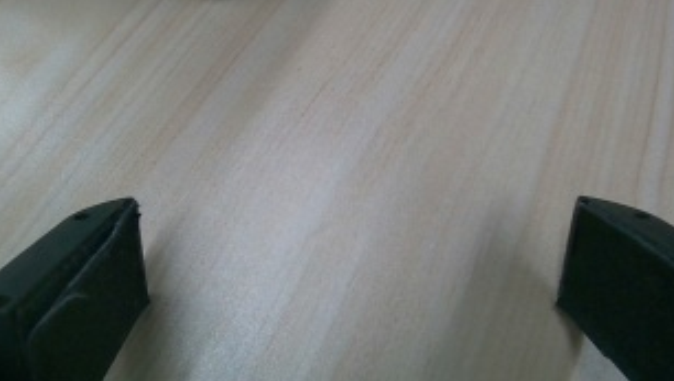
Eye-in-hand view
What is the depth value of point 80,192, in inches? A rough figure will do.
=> Approx. 4 in
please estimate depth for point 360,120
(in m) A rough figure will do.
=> Approx. 0.12 m
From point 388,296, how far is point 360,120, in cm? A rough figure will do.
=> Approx. 4 cm
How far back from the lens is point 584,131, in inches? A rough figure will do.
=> Approx. 5 in
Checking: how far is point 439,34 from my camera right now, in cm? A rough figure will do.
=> Approx. 14 cm
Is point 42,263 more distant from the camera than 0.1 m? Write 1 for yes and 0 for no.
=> 0
